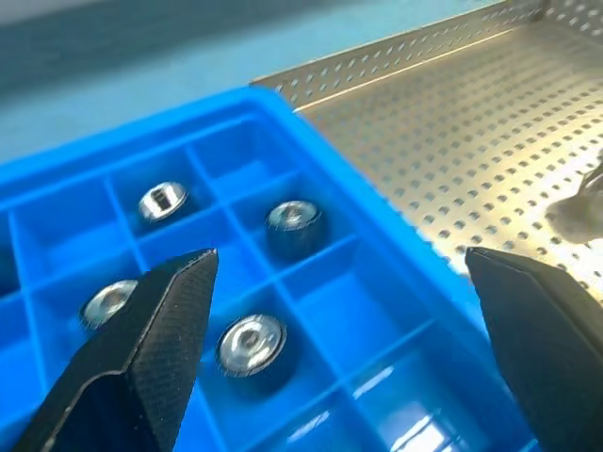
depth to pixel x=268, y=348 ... 0.17 meters.
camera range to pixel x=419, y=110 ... 0.35 meters.
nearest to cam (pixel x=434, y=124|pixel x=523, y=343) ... Pixel x=523, y=343.
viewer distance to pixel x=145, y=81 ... 0.38 meters.
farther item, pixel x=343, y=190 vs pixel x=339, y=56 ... Pixel x=339, y=56.
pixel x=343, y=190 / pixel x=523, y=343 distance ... 0.13 meters.
